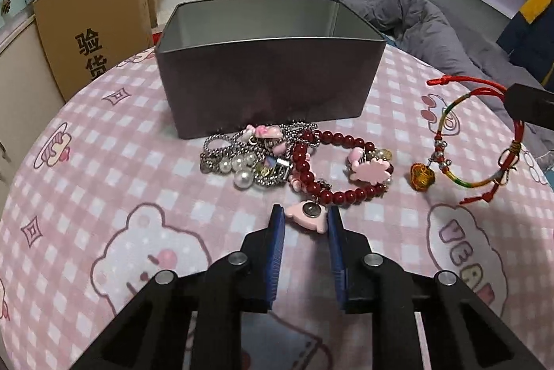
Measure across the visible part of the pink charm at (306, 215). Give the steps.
True span ≈ 1.5 cm
Edges: (302, 227), (313, 202)
Apparent span = √((313 − 302)² + (227 − 202)²) = 27 px
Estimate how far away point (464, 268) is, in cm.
12.0
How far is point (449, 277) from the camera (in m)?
0.06
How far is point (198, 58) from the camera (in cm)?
11.4
